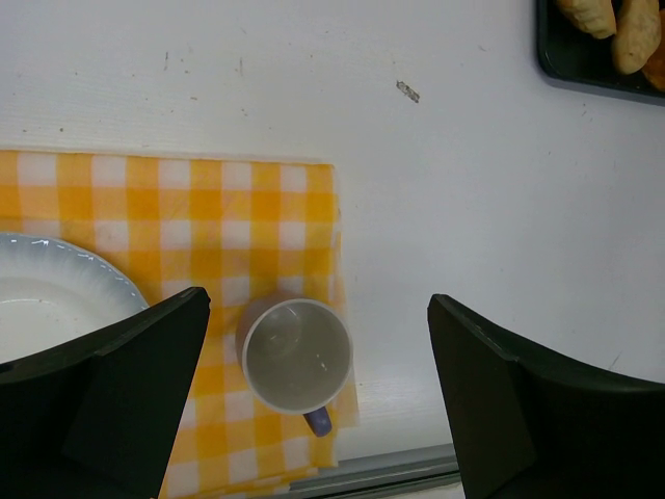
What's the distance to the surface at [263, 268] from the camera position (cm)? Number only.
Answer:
36.9
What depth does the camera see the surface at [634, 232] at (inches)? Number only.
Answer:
21.7
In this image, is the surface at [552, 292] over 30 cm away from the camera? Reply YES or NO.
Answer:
YES
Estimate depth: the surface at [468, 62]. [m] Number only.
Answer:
0.456
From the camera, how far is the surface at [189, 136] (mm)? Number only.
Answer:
355
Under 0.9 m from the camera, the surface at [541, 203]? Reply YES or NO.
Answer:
YES
